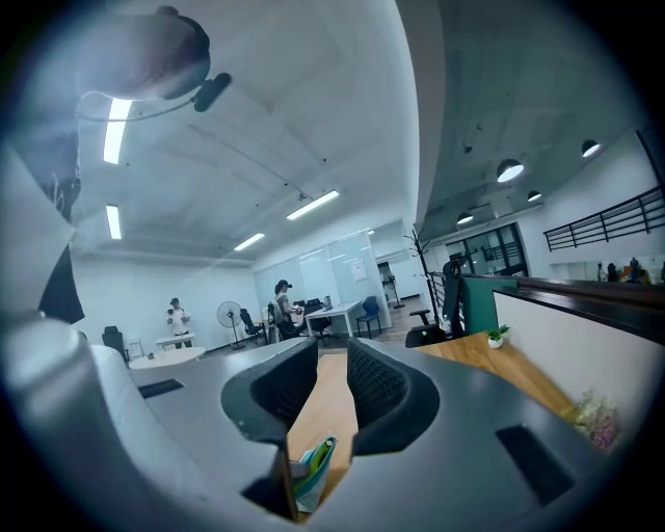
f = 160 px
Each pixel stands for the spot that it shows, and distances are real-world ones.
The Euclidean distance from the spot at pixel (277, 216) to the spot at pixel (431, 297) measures 445 centimetres.
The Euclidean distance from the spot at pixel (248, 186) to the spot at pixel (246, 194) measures 31 centimetres.
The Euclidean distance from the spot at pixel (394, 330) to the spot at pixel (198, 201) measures 540 centimetres.
